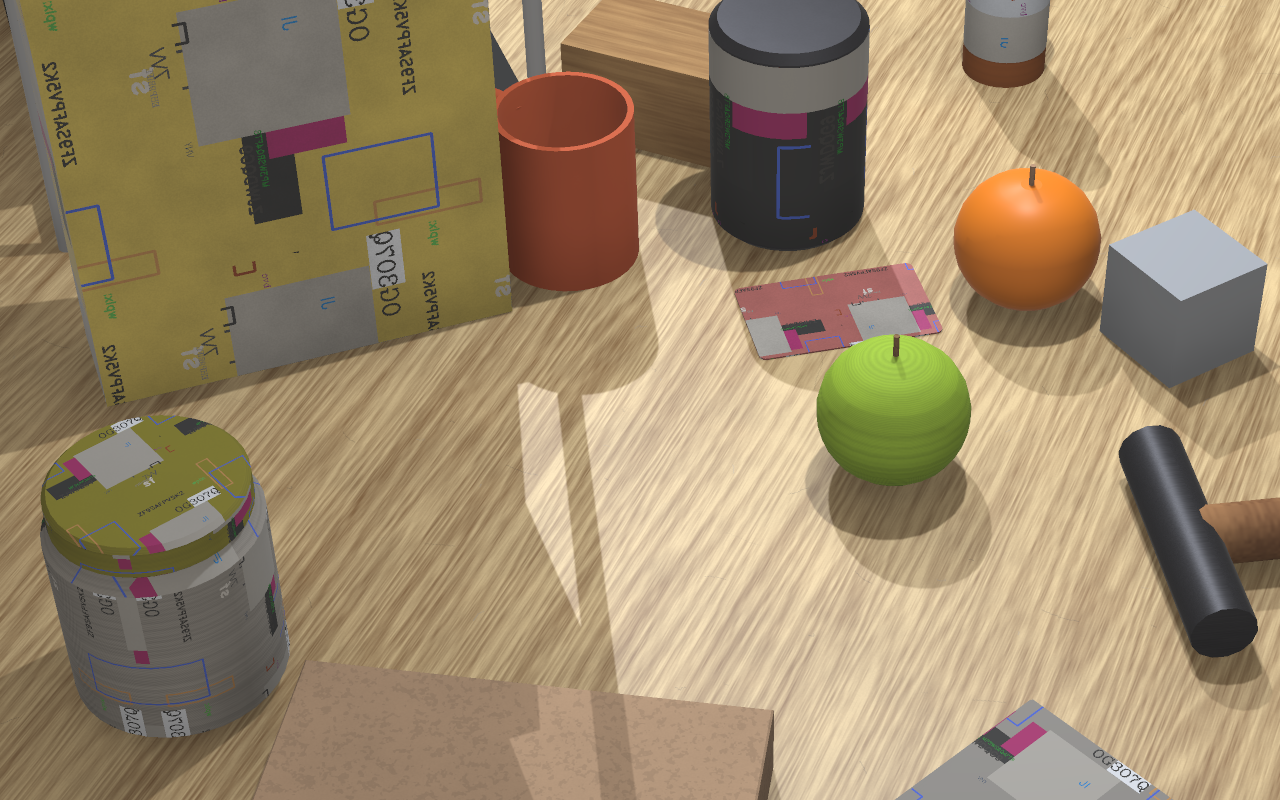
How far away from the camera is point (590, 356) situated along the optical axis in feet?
3.784

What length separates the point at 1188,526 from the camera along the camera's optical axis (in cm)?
101.7

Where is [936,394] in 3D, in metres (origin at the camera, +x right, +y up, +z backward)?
(0.122, 0.002, -1.045)

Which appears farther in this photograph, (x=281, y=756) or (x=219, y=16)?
(x=219, y=16)

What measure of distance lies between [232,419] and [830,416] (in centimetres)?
26.9

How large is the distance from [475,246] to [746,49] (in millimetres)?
151

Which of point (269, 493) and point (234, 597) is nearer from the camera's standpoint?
point (234, 597)

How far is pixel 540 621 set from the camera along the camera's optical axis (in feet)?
3.360

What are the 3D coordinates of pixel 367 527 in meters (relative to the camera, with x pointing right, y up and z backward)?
(-0.115, -0.054, -1.070)

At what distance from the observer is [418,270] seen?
1147 mm

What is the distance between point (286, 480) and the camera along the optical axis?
3.591 ft

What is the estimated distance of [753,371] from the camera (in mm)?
1142

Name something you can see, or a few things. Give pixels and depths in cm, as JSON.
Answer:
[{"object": "mug", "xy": [568, 188], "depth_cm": 115.4}, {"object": "can", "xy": [788, 119], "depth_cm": 115.7}]

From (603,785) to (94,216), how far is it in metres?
0.345

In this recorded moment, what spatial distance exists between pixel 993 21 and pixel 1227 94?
12.7cm

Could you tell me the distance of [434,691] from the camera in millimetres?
952

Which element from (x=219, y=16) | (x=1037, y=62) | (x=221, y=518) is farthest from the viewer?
(x=1037, y=62)

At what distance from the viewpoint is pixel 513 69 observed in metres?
1.340
